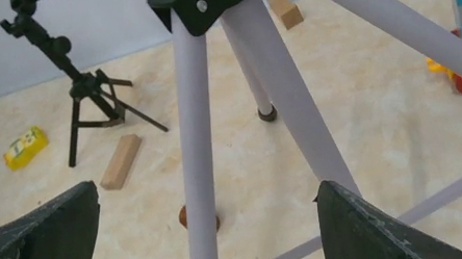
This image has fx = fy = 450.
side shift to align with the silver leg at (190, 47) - left 7 mm
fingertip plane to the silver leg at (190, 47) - 55 mm
